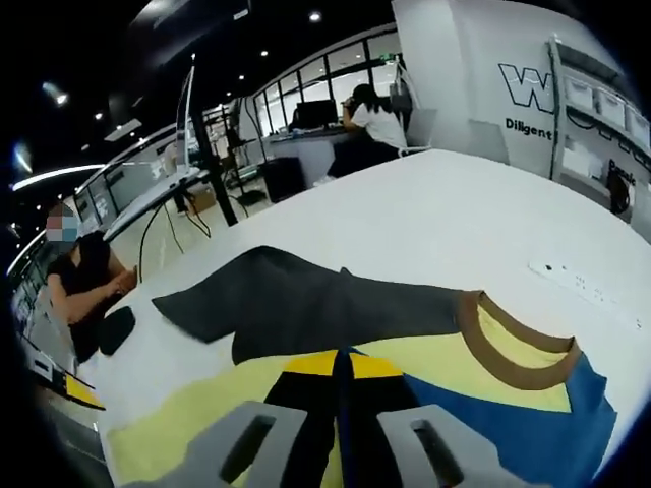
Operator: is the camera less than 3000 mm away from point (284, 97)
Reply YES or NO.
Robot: NO
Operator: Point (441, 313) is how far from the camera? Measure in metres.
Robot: ~0.165 m
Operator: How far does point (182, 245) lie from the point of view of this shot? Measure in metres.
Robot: ~2.054 m
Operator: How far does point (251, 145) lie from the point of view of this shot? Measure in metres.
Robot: ~3.678 m
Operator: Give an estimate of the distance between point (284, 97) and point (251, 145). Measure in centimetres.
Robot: ~162.3 cm
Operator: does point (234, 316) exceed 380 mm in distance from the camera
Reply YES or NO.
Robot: NO
